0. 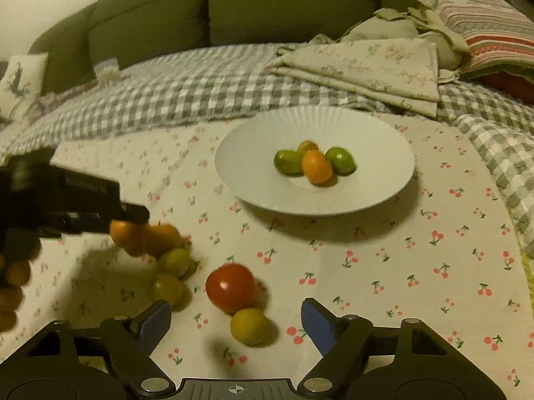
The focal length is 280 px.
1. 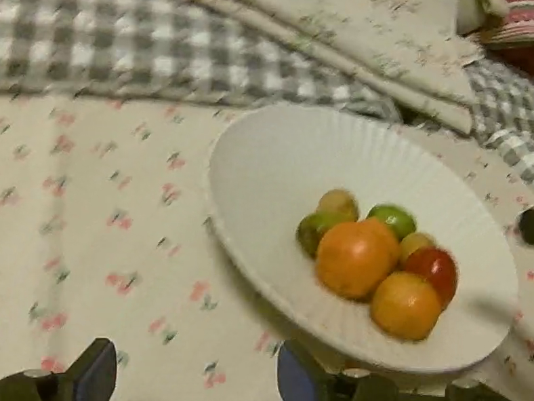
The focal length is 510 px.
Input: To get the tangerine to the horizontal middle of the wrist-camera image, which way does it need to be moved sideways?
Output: Left
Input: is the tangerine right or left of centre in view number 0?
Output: Left
